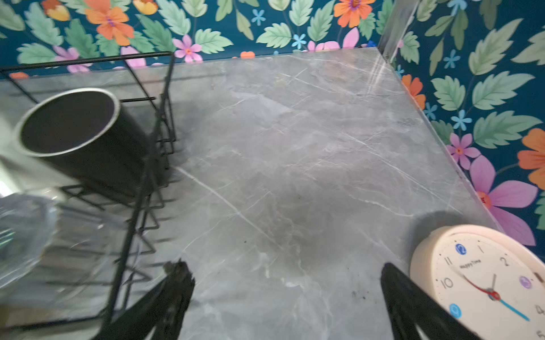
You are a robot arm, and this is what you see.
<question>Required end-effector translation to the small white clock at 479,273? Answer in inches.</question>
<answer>Right by 8 inches, down by 4 inches and forward by 2 inches.</answer>
